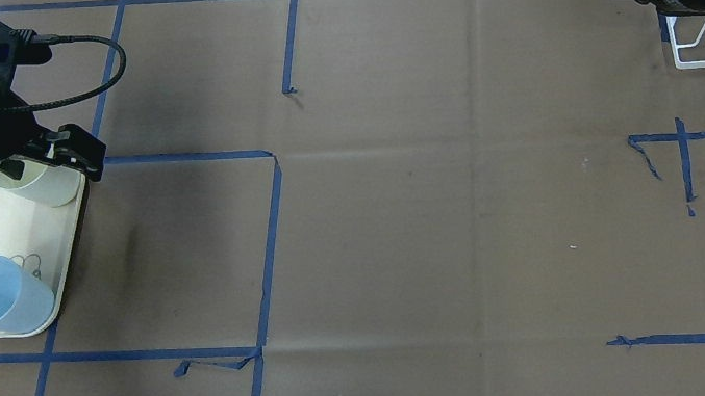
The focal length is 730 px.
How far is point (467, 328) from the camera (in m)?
0.80
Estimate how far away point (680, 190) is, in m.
0.85
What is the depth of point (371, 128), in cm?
90.1
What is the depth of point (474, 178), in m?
0.87
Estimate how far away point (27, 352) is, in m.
0.81
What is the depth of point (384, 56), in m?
0.95
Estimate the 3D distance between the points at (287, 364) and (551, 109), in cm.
42.8
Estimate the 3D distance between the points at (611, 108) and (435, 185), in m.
0.24
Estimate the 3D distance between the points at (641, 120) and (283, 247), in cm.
45.5
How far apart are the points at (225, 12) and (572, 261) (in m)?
0.57
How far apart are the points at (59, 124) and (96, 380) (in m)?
0.34
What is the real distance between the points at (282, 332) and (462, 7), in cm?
47.1
